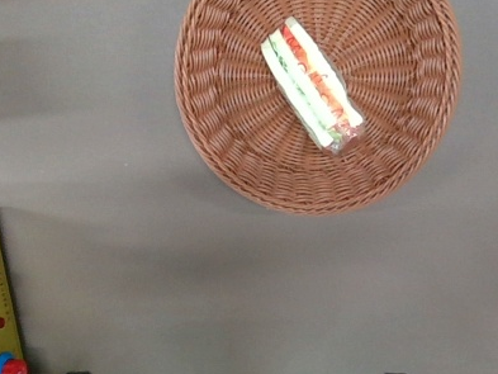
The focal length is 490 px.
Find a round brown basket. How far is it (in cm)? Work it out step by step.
Position in the image: (371, 4)
Opposite edges: (175, 65), (459, 65)
Apparent size = 459 - 175 = 284 px
True size ≈ 28.9 cm
Depth = focal length * true size / apparent size = 490 * 28.9 / 284 = 49.9 cm
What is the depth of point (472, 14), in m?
0.531
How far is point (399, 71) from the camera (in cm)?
54.1
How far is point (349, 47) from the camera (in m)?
0.534
